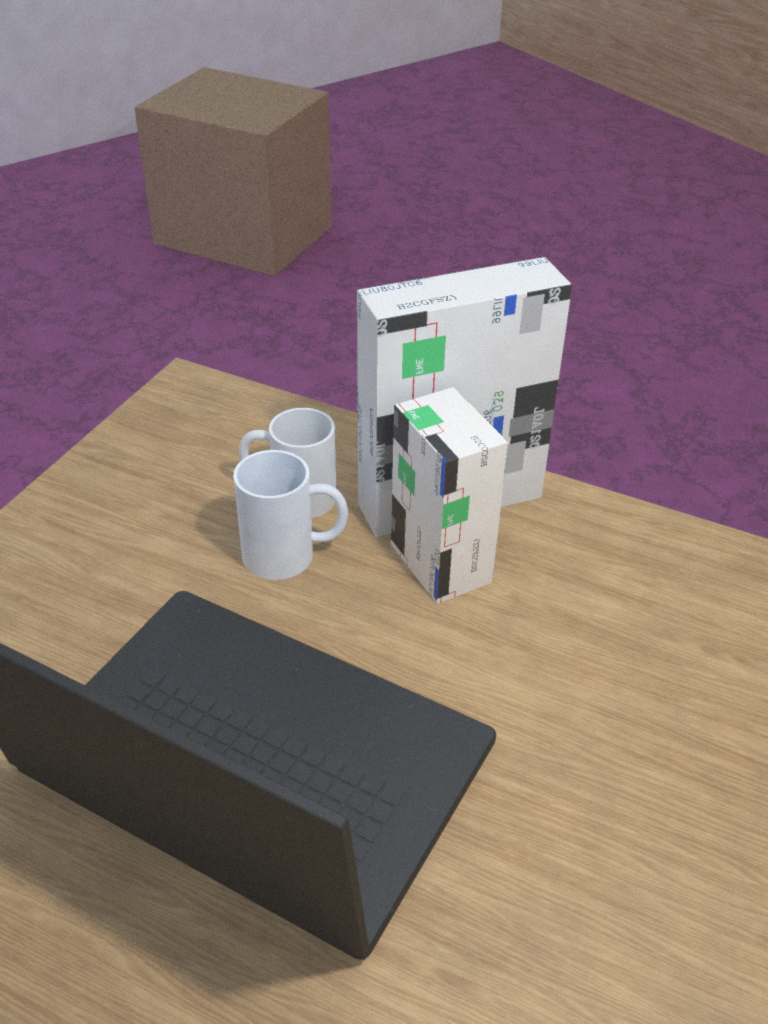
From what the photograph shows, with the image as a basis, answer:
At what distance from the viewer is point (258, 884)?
2.585 feet

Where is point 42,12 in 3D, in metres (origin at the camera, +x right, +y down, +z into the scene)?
(-1.160, -1.696, 3.669)

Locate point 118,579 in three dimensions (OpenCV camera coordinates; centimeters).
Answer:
(-26.6, 6.8, 108.4)

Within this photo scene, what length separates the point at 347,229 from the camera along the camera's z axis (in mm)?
3544

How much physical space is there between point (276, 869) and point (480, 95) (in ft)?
13.787

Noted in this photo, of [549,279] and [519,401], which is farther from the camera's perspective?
[519,401]

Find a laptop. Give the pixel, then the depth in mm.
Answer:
[270,729], 934 mm

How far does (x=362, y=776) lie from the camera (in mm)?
899

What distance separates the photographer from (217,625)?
1.024 m

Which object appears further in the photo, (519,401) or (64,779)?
(519,401)

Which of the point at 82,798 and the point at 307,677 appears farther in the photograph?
the point at 307,677

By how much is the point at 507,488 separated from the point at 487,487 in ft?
0.555

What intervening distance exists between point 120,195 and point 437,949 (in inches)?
132.57

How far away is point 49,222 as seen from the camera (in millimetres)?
3555

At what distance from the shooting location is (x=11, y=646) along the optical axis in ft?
3.336

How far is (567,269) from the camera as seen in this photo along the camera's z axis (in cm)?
336.4

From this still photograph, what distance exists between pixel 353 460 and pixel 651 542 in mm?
342

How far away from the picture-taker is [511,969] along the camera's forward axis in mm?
791
